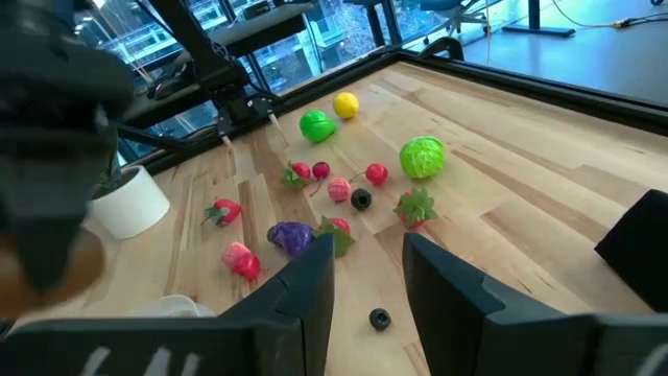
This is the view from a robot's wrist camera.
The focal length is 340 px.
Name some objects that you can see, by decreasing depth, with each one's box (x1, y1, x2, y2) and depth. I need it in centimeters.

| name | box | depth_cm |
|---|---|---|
| yellow lemon | [333, 92, 359, 119] | 56.8 |
| green lime | [300, 110, 337, 143] | 53.0 |
| red cherry | [312, 162, 331, 181] | 45.1 |
| red cherry | [291, 163, 311, 181] | 44.6 |
| red strawberry | [282, 162, 311, 188] | 44.1 |
| red strawberry | [205, 198, 242, 226] | 43.5 |
| red cherry | [365, 163, 388, 185] | 39.1 |
| black olive | [351, 188, 372, 211] | 36.7 |
| red cherry | [233, 253, 260, 281] | 33.8 |
| purple eggplant | [267, 221, 314, 258] | 33.4 |
| red strawberry | [393, 188, 437, 230] | 31.1 |
| black olive | [369, 308, 391, 331] | 25.3 |

